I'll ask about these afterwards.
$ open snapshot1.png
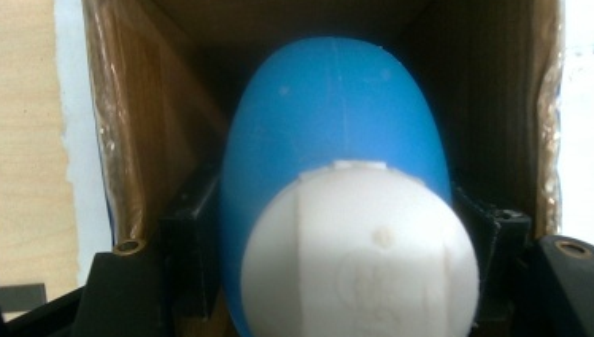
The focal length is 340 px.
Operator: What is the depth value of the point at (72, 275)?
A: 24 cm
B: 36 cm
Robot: A
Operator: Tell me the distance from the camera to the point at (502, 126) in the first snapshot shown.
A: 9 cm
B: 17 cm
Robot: A
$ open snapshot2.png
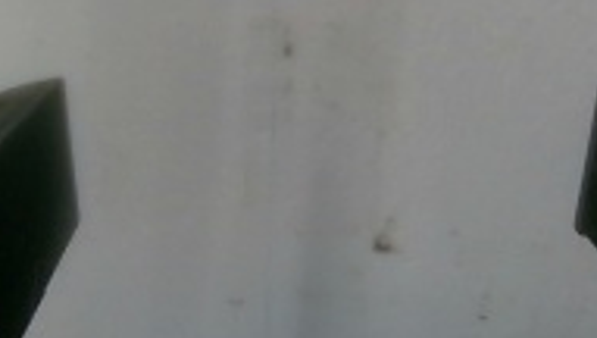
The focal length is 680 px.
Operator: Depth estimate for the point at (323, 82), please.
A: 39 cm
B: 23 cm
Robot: B
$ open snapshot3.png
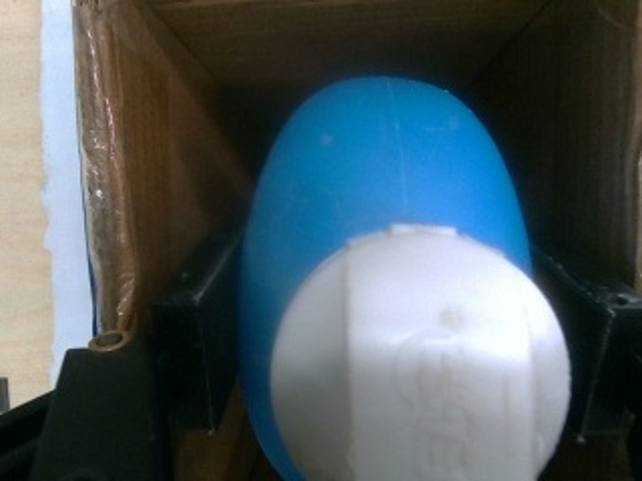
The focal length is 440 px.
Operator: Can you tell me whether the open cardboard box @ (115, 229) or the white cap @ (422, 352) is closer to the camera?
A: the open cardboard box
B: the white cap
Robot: B
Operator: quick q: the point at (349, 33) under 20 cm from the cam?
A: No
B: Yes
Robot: B
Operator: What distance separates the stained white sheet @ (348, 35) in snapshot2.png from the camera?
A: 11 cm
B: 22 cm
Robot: B
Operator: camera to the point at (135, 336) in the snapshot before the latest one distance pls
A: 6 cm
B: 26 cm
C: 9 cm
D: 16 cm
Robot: B
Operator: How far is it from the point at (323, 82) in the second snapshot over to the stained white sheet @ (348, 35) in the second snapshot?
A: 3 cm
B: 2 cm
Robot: B
